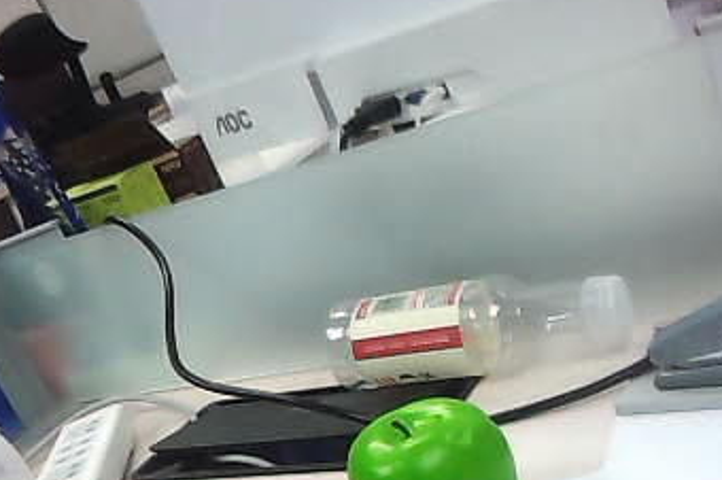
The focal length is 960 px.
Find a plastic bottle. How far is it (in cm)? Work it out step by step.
Pixel: (474, 326)
Edges: (328, 340), (630, 313)
Size in pixels = sqrt((630 - 328)**2 + (340 - 313)**2) = 303 px
Actual size ~ 20.4 cm
Depth = focal length * actual size / size in pixels = 960 * 20.4 / 303 = 64.6 cm
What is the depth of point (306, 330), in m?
0.78
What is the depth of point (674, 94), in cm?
54.0
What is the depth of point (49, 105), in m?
2.35
